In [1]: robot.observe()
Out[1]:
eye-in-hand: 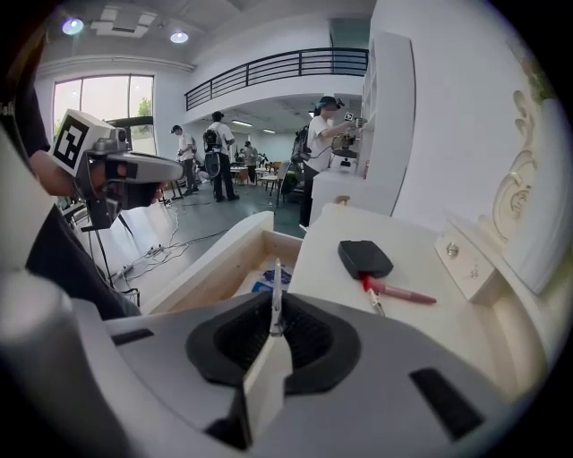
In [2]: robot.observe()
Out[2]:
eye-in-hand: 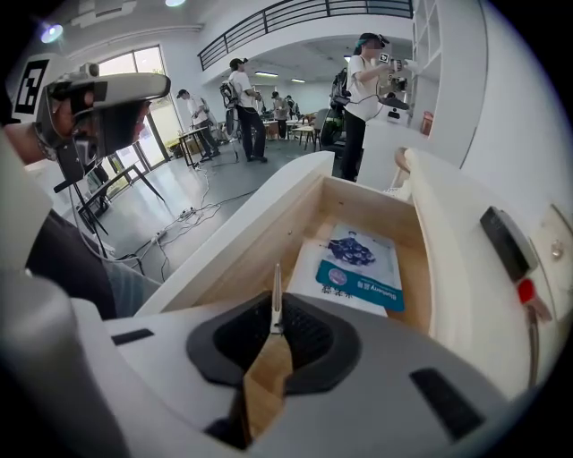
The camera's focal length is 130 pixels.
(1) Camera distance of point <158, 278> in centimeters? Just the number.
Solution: 84.0
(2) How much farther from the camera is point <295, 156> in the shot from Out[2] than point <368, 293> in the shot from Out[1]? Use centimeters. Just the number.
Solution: 214.5
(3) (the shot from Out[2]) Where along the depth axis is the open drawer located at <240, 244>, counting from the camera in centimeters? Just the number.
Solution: 12.5
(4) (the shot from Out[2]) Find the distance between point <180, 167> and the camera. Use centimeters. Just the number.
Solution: 272.9
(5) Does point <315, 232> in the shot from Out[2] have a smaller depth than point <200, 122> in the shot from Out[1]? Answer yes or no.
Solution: yes
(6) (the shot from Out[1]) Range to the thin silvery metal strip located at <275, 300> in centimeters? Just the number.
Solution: 9.9
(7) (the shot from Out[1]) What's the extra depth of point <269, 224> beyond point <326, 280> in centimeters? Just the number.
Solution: 25.9
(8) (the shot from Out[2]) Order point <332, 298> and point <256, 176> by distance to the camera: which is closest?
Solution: point <332, 298>
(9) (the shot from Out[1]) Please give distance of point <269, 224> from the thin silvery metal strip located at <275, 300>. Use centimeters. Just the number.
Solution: 33.1
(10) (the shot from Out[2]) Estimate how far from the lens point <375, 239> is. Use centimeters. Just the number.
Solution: 20.7
